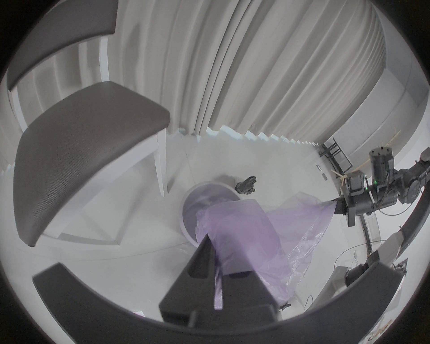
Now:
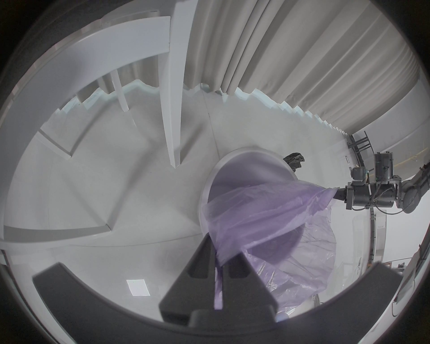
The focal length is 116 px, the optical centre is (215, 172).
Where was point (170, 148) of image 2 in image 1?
[160, 184]
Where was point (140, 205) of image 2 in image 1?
[140, 225]
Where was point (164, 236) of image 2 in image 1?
[160, 246]
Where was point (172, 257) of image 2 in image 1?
[166, 262]
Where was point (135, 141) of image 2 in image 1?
[133, 179]
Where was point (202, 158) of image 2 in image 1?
[183, 188]
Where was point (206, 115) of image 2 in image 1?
[184, 154]
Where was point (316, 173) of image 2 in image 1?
[283, 186]
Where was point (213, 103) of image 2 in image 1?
[190, 144]
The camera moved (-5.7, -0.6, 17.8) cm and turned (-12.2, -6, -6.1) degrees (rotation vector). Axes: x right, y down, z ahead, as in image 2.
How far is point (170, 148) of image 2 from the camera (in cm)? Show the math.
In image 1: (160, 184)
Lens distortion: small
Corrected for the turn = (160, 184) rotated by (12.2, 6, 6.1) degrees = (174, 154)
Disparity in y = 154 - 148 = 6 px, too small to triangulate
Estimated depth ≈ 27.7 cm
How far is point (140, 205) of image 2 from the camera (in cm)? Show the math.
In image 1: (140, 225)
Lens distortion: too large to triangulate
Estimated depth ≈ 33.0 cm
